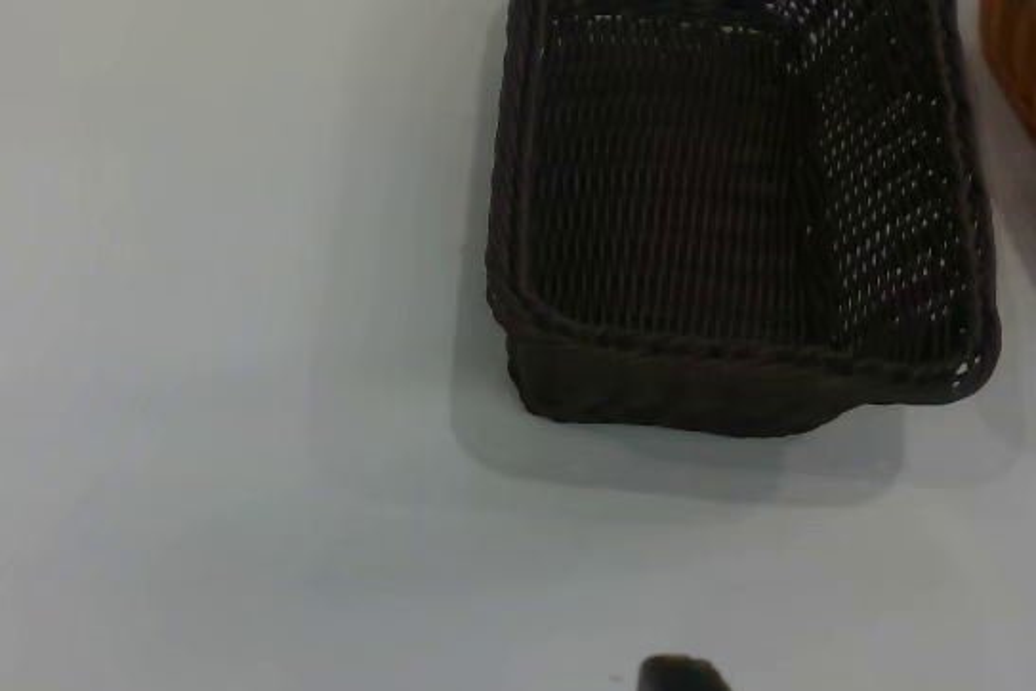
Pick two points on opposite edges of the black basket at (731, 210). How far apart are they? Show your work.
Real span ~ 19.9 cm
Edges: (489, 219), (991, 219)
Span in the image = 991 - 489 = 502 px
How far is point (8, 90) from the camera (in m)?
0.606
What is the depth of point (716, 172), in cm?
58.3
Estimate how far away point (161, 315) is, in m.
0.550
